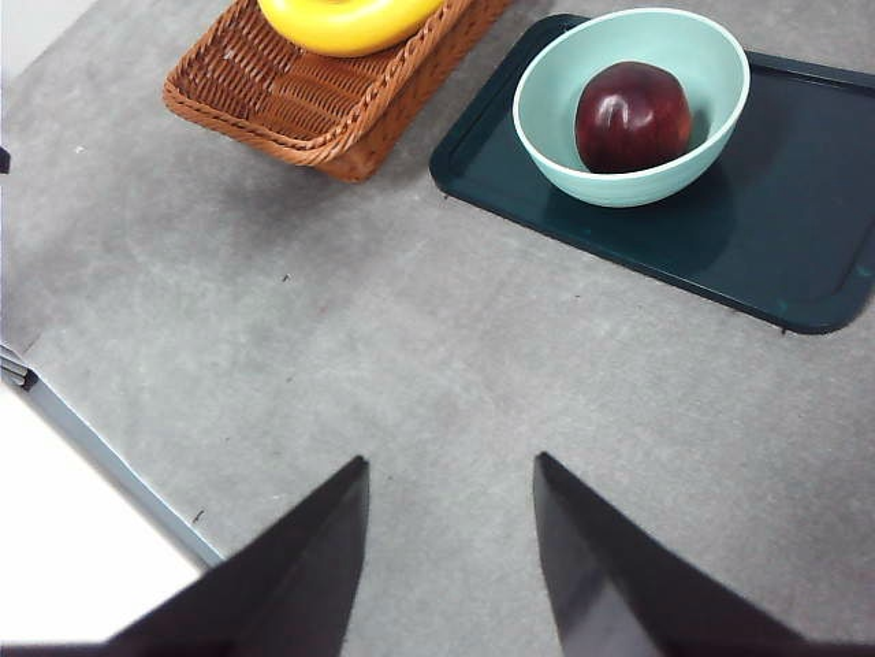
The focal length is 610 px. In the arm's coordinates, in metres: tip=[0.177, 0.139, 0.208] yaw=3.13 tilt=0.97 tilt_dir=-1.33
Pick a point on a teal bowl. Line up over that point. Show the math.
Teal bowl: pixel (609, 181)
Where the gripper would land: (591, 605)
Gap right in the image ≈ 0.039 m
Gap up in the image ≈ 0.181 m
Image right, in the arm's axes = (cos(yaw), sin(yaw)) = (cos(3.13), sin(3.13)) = (-1.000, 0.012)
Image up, in the arm's axes = (-sin(yaw), cos(yaw)) = (-0.012, -1.000)
Move = gap right * image right + gap up * image up = 0.039 * (-1.000, 0.012) + 0.181 * (-0.012, -1.000) = (-0.041, -0.181) m
Target = tip + move = (0.177, 0.139) + (-0.041, -0.181) = (0.136, -0.042) m
Length of the move = sqrt((-0.041)^2 + (-0.181)^2) = 0.186 m
Lined up before the move (within 0.02 m)? 0.186 >= 0.02, so no
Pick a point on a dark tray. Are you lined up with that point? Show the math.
Dark tray: pixel (807, 233)
Where the gripper would land: (591, 605)
Gap right in the image ≈ 0.131 m
Gap up in the image ≈ 0.171 m
Image right, in the arm's axes = (cos(yaw), sin(yaw)) = (cos(3.13), sin(3.13)) = (-1.000, 0.012)
Image up, in the arm's axes = (-sin(yaw), cos(yaw)) = (-0.012, -1.000)
Move = gap right * image right + gap up * image up = 0.131 * (-1.000, 0.012) + 0.171 * (-0.012, -1.000) = (-0.133, -0.169) m
Target = tip + move = (0.177, 0.139) + (-0.133, -0.169) = (0.044, -0.030) m
Length of the move = sqrt((-0.133)^2 + (-0.169)^2) = 0.215 m
Lined up (within 0.02 m)? 0.215 >= 0.02, so no
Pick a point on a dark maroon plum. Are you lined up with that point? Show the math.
Dark maroon plum: pixel (632, 115)
Where the gripper would land: (591, 605)
Gap right in the image ≈ 0.055 m
Gap up in the image ≈ 0.222 m
Image right, in the arm's axes = (cos(yaw), sin(yaw)) = (cos(3.13), sin(3.13)) = (-1.000, 0.012)
Image up, in the arm's axes = (-sin(yaw), cos(yaw)) = (-0.012, -1.000)
Move = gap right * image right + gap up * image up = 0.055 * (-1.000, 0.012) + 0.222 * (-0.012, -1.000) = (-0.058, -0.221) m
Target = tip + move = (0.177, 0.139) + (-0.058, -0.221) = (0.119, -0.082) m
Length of the move = sqrt((-0.058)^2 + (-0.221)^2) = 0.228 m
Lined up (within 0.02 m)? 0.228 >= 0.02, so no
